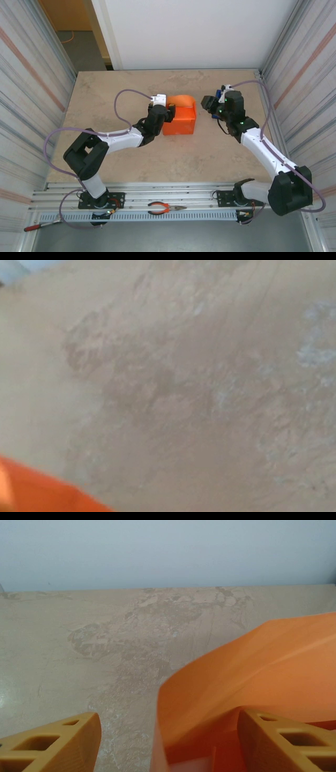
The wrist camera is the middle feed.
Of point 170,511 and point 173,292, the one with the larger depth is point 173,292.
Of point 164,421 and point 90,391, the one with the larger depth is point 90,391.
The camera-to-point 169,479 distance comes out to 14.3 inches.
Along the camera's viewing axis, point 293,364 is 13.7 inches out.
